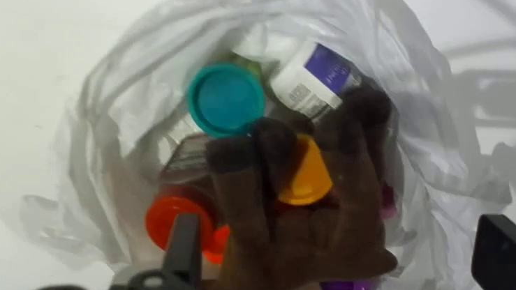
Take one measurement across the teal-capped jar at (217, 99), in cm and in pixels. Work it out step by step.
True size ≈ 4.9 cm
Opposite edges: (187, 105), (264, 92)
Apparent size = sqrt((264 - 187)^2 + (105 - 92)^2) = 78 px
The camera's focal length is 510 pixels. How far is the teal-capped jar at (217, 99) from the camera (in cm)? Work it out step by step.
Depth = focal length * true size / apparent size = 510 * 4.9 / 78 = 32.0 cm
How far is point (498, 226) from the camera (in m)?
0.147
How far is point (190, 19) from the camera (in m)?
0.300
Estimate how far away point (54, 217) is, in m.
0.344
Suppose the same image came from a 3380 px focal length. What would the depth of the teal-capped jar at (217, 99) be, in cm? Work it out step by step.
Depth = focal length * true size / apparent size = 3380 * 4.9 / 78 = 212.3 cm
